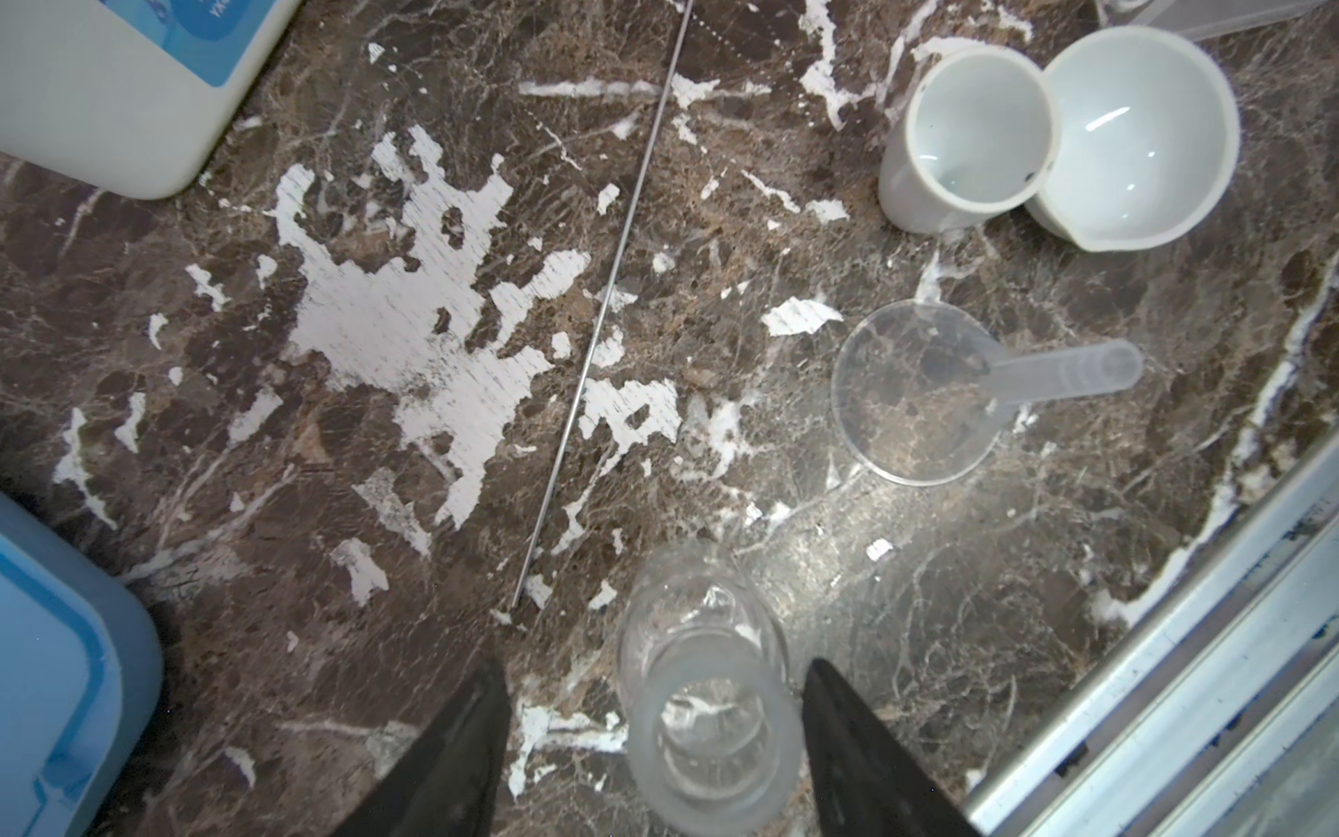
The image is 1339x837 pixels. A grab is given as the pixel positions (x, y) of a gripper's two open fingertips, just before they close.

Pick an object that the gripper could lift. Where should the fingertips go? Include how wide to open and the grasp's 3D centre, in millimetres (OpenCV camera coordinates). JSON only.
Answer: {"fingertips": [[861, 107], [994, 259]], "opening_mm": 67, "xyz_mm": [95, -76, 161]}

